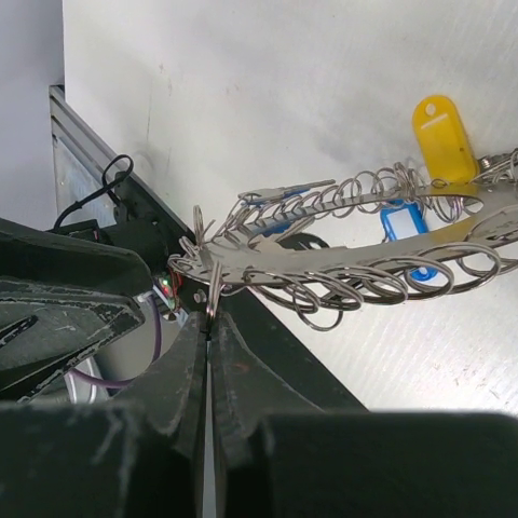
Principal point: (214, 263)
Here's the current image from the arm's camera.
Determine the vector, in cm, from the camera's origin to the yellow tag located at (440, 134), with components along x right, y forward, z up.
[10.8, 22.2, 6.2]
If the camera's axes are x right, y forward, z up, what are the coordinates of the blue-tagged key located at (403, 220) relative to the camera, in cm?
[10.2, 25.2, 2.3]
